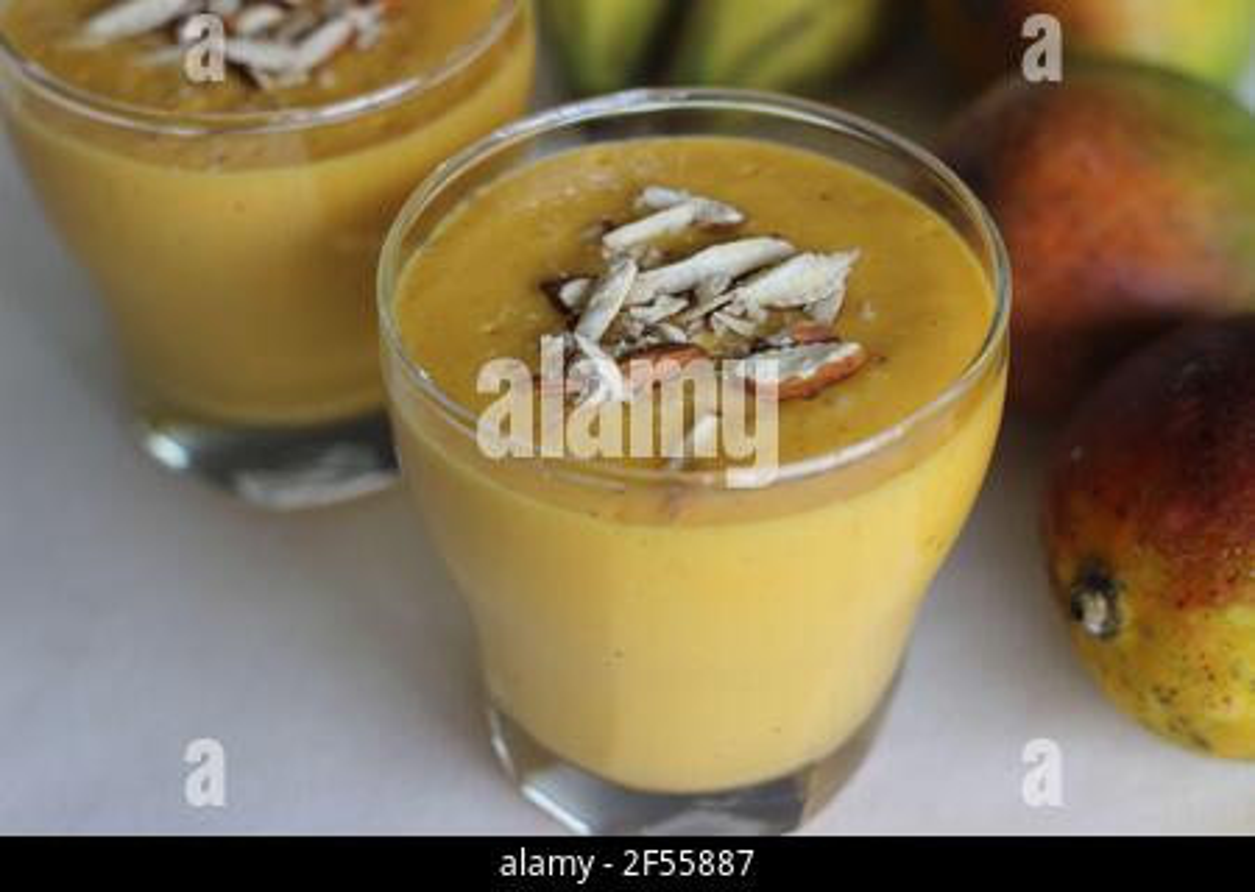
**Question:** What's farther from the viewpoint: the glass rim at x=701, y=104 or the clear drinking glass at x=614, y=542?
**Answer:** glass rim

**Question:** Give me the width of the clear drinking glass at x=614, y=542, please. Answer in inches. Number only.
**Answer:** 2.6

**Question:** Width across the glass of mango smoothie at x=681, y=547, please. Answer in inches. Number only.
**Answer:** 2.9

